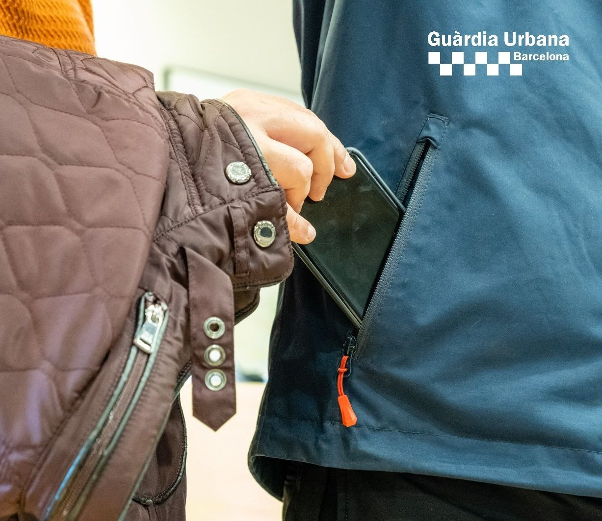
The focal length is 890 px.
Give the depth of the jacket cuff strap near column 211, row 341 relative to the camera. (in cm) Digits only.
50.6
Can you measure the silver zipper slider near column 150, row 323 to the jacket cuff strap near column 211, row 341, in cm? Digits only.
3.9
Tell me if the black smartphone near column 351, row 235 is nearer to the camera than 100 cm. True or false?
True.
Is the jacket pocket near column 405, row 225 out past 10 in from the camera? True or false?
True.
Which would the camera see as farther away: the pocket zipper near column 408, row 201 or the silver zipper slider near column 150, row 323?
pocket zipper
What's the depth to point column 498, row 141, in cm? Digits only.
62.6
